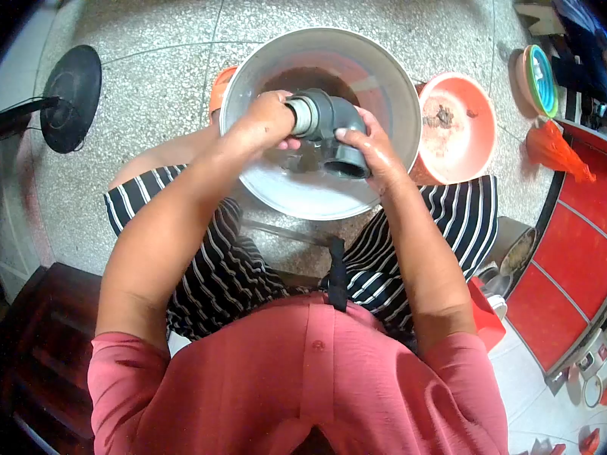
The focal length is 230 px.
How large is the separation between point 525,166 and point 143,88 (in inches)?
62.62

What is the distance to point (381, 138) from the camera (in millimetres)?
289

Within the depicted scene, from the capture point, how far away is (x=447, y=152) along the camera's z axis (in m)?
0.68

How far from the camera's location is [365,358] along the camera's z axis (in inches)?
7.13

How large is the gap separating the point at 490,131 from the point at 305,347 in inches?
33.41

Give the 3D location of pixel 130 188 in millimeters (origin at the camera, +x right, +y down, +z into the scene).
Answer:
(-187, -44, 198)

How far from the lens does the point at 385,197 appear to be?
30.6 cm

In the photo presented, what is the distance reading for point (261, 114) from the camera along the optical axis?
0.22 metres

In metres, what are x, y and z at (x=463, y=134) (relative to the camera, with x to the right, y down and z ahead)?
(0.568, -0.344, 0.646)

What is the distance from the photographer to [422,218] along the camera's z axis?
0.901 feet

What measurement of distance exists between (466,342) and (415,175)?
64.6cm

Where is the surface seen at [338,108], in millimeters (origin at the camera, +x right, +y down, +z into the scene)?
(46, -159, 281)

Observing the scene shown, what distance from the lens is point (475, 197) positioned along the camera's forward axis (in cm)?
30.1

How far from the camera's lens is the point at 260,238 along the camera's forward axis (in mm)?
749

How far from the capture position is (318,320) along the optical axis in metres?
0.22

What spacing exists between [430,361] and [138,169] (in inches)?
16.37
